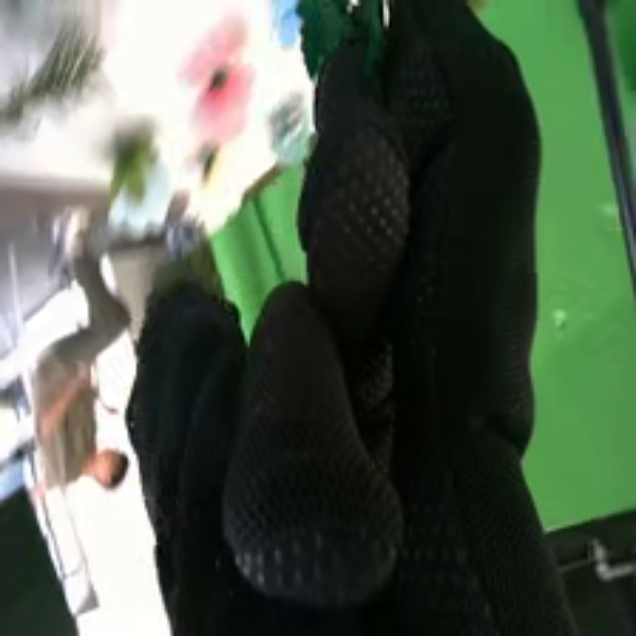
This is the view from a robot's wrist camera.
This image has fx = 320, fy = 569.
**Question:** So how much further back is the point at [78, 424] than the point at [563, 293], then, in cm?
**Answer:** 98.5 cm

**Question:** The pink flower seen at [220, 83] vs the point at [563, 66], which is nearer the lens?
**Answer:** The pink flower seen at [220, 83]

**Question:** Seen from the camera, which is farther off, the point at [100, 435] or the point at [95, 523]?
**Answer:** The point at [95, 523]

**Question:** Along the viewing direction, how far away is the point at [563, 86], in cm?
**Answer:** 111.3 cm

